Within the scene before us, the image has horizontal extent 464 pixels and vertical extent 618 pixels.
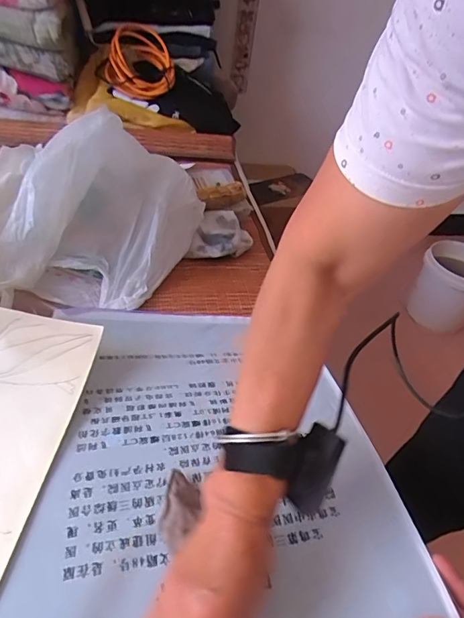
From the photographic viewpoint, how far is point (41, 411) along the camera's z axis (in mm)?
467

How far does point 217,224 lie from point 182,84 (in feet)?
1.677

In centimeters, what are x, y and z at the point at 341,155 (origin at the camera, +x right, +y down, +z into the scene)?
(6.9, -9.6, 27.2)

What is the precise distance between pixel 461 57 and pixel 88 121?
527 mm

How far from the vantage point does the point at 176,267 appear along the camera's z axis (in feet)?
2.384

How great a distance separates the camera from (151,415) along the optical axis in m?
0.484

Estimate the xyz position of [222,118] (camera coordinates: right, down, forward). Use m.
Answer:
(-0.026, -0.558, 1.267)

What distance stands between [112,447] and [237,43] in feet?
4.465

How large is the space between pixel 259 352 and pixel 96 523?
0.714 ft

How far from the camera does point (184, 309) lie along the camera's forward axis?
66.8 cm

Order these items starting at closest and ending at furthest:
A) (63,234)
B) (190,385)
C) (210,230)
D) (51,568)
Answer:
(51,568) → (190,385) → (63,234) → (210,230)

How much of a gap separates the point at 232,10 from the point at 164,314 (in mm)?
1104

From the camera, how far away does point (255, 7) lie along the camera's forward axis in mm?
1323

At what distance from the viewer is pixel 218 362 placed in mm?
580

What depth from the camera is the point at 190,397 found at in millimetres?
513

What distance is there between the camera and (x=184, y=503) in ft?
1.258

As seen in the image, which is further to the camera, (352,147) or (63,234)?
(63,234)

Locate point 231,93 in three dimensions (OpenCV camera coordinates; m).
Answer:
(-0.001, -0.640, 1.286)

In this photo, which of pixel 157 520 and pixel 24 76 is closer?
pixel 157 520

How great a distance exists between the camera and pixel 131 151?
2.201 feet

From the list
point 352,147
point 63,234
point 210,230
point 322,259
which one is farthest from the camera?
point 210,230

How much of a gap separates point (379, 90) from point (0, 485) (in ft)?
1.476

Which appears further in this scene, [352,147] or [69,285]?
[69,285]
